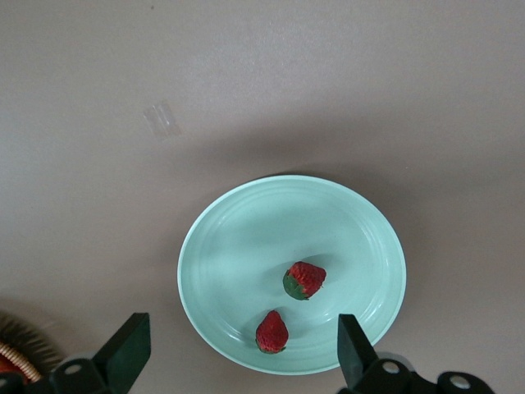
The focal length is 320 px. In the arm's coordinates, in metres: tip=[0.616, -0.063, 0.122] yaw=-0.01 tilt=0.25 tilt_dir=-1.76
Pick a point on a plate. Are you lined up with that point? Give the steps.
Plate: pixel (274, 222)
Going straight down, the gripper lands at: (259, 224)
Gap right in the picture ≈ 0.013 m
Gap up in the picture ≈ 0.002 m
Picture right, in the arm's axes = (cos(yaw), sin(yaw)) = (cos(-0.01), sin(-0.01)) = (1.000, -0.010)
Picture up, in the arm's axes = (-sin(yaw), cos(yaw)) = (0.010, 1.000)
Move = gap right × picture right + gap up × picture up = 0.013 × (1.000, -0.010) + 0.002 × (0.010, 1.000) = (0.013, 0.002) m
Goal = tip + move = (0.616, -0.063) + (0.013, 0.002) = (0.629, -0.061) m
Length of the move = √(0.013² + 0.002²) = 0.013 m
Lined up (within 0.02 m)? 0.013 < 0.02, so yes
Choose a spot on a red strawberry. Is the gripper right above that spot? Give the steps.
Red strawberry: pixel (272, 332)
Going straight down, the gripper lands at: (259, 224)
Gap right in the picture ≈ 0.011 m
Gap up in the picture ≈ -0.100 m
Picture right, in the arm's axes = (cos(yaw), sin(yaw)) = (cos(-0.01), sin(-0.01)) = (1.000, -0.010)
Picture up, in the arm's axes = (-sin(yaw), cos(yaw)) = (0.010, 1.000)
Move = gap right × picture right + gap up × picture up = 0.011 × (1.000, -0.010) + (-0.100) × (0.010, 1.000) = (0.010, -0.100) m
Goal = tip + move = (0.616, -0.063) + (0.010, -0.100) = (0.626, -0.163) m
Length of the move = √(0.010² + (-0.100)²) = 0.100 m
Lined up (within 0.02 m)? 0.100 ≥ 0.02, so no
